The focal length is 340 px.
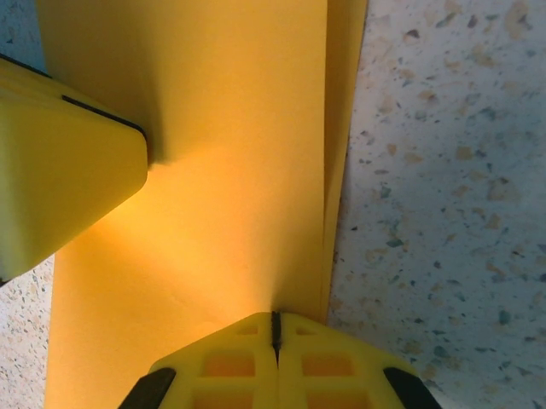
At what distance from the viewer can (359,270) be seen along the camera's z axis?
80mm

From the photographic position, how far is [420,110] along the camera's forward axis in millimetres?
66

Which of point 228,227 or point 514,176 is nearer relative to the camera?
point 514,176

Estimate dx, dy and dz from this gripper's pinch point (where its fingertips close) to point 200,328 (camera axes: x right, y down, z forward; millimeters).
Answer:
(-24, 3, 11)

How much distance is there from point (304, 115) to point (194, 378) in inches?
2.26

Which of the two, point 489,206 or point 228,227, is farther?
point 228,227

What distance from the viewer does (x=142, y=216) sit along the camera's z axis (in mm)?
102

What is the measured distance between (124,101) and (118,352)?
0.304 feet

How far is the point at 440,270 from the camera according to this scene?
7.2cm

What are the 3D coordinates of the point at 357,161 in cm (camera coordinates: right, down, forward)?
(1.8, -1.0, 7.3)

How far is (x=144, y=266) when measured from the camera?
0.353 feet

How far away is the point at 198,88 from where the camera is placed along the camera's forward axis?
8.3 centimetres

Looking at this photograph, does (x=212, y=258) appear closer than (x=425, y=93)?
No

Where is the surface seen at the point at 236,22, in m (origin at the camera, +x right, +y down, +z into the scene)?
(-0.008, -0.042, 0.075)

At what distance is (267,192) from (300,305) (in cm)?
3.1

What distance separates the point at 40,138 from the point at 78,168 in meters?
0.011

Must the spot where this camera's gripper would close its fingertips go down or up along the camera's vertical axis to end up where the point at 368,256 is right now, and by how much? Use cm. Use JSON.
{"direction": "up", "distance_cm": 2.3}

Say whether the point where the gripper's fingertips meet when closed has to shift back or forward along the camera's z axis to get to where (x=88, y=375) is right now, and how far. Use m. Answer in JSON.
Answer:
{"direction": "forward", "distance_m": 0.047}

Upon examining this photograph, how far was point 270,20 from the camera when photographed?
0.235 feet

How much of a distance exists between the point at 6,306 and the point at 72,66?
128 mm

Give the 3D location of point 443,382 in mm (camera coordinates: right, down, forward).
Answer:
(40, 41, 78)

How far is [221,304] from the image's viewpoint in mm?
98

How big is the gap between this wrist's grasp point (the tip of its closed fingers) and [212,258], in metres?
0.028

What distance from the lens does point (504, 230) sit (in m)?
0.065

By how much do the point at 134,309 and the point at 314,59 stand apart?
99 mm
